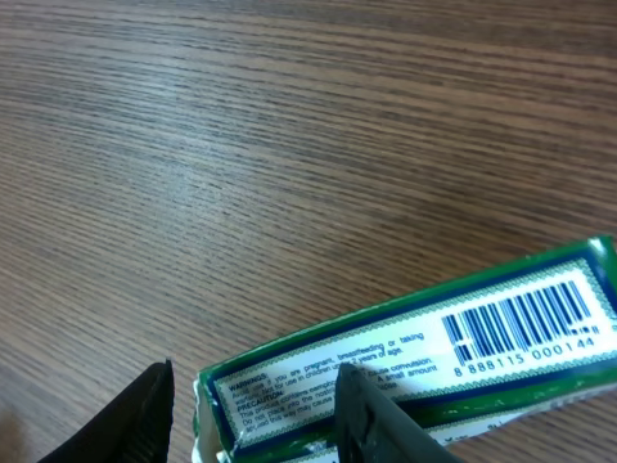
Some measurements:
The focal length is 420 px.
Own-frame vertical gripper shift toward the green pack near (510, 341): up
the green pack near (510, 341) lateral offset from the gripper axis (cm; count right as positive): +4.9
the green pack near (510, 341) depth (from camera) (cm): 7.8
